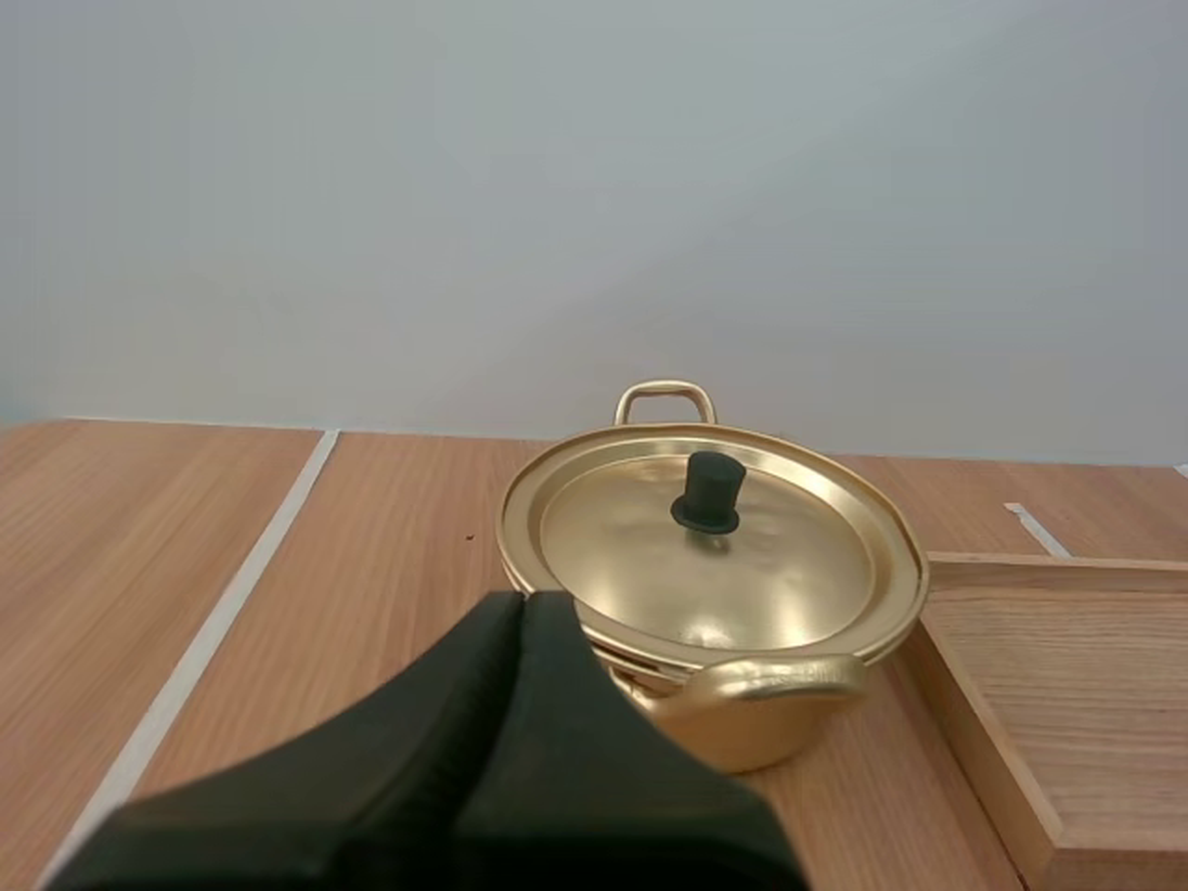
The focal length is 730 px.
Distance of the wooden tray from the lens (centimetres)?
The camera is 31.3 centimeters from the wooden tray.
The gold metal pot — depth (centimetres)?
It's roughly 25.5 centimeters from the lens.
